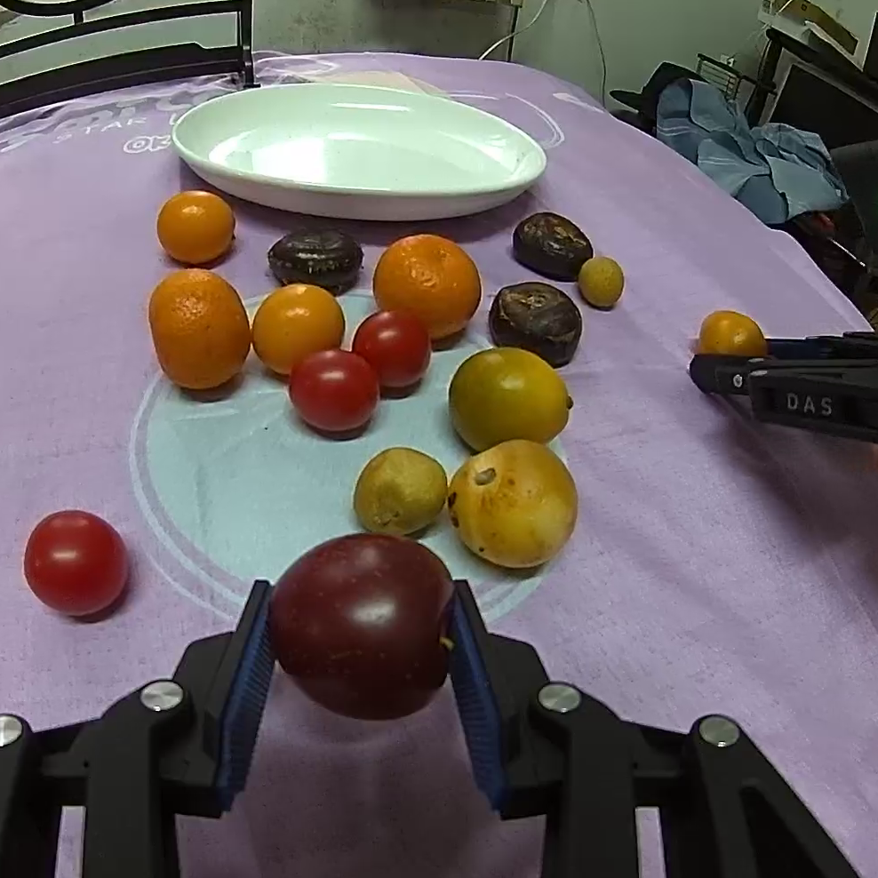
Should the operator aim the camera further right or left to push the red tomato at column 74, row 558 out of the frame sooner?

right

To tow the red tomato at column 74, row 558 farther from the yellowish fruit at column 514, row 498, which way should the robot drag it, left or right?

left

